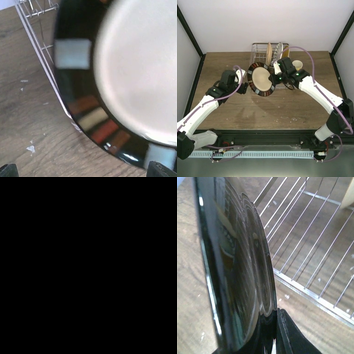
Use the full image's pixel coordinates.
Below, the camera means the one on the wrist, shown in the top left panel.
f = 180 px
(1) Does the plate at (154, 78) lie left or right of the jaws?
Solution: From what I can see, right.
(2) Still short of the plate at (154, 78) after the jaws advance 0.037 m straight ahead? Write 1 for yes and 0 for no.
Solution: 1
